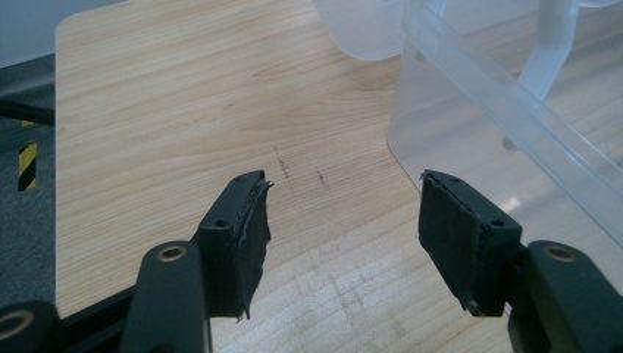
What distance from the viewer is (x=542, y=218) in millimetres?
132

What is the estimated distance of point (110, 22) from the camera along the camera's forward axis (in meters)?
0.33

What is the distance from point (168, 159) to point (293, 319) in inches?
5.59

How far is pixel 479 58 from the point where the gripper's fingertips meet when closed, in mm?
75

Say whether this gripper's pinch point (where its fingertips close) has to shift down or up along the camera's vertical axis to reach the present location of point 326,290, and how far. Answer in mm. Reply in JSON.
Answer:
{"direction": "down", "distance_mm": 56}

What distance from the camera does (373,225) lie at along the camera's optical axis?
19.5 cm

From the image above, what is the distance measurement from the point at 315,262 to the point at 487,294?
118mm

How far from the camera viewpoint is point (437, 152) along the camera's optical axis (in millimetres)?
174

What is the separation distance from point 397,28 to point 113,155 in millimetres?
260

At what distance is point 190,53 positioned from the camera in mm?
293

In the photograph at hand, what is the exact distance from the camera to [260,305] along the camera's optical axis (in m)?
0.17

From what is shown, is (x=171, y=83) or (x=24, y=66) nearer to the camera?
(x=171, y=83)

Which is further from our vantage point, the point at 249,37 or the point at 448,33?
the point at 249,37

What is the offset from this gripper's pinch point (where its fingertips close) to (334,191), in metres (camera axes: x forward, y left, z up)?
(0.095, -0.005, -0.003)

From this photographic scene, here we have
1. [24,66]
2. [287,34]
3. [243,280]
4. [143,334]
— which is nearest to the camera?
[143,334]

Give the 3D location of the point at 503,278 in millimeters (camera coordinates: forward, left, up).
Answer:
(73, -44, -24)

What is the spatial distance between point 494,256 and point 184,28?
0.34 meters

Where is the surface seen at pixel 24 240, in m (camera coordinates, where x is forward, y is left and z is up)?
(0.853, 0.776, -0.174)

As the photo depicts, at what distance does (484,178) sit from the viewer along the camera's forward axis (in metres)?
0.15

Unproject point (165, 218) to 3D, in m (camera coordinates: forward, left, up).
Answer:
(0.204, 0.094, -0.027)

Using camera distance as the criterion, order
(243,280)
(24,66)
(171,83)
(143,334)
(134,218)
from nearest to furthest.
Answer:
(143,334) < (243,280) < (134,218) < (171,83) < (24,66)

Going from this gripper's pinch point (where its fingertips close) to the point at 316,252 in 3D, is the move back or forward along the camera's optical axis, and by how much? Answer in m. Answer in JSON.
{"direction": "forward", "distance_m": 0.074}

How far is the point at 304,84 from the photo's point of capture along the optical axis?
0.26 m

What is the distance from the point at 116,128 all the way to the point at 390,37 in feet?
0.79

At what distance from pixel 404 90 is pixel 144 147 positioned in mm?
188

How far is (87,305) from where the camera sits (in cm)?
17.6

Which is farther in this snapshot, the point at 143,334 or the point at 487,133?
the point at 487,133
